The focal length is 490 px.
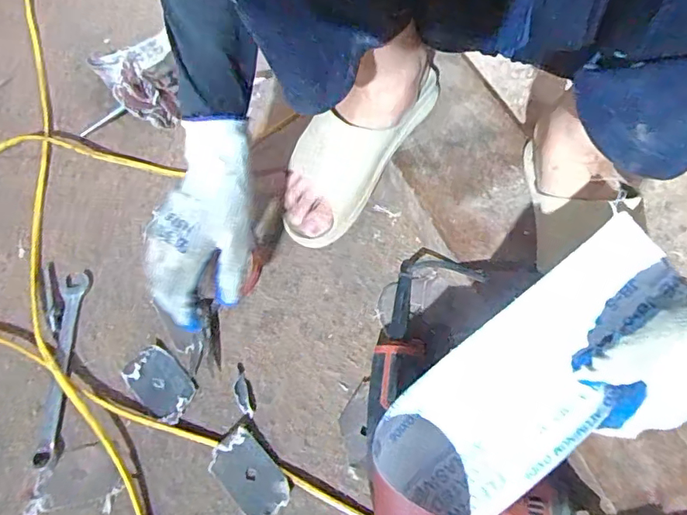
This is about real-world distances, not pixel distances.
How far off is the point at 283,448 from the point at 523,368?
226 millimetres

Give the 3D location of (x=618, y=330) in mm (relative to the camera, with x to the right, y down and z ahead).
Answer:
(189, 50, 338)

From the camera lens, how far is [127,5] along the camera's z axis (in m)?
0.69

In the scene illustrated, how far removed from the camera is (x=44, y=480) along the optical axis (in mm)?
429

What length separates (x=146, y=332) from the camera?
19.19 inches

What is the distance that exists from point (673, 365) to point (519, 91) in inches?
17.51

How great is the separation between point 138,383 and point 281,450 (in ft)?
0.49

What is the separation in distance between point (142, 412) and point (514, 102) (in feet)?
1.81

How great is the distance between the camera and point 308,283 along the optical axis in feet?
1.69

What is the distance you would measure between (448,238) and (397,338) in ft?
0.35

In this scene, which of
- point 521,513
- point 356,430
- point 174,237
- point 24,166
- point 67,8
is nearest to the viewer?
point 521,513

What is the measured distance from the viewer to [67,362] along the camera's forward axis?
1.562 feet

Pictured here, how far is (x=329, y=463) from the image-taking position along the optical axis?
0.44 metres

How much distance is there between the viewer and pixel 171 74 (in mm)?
639

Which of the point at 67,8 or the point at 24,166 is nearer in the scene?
the point at 24,166

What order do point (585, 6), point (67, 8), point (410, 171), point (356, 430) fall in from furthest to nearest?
1. point (67, 8)
2. point (410, 171)
3. point (356, 430)
4. point (585, 6)

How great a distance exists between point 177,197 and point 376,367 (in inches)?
8.96

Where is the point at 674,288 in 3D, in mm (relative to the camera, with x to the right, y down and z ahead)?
(222, 21, 331)

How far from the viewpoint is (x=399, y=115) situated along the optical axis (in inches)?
18.46

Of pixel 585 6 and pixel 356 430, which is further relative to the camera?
pixel 356 430

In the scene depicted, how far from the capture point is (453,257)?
47.0cm

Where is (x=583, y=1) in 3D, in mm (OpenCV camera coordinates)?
(150, -160, 307)

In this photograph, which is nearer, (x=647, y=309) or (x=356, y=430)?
(x=647, y=309)
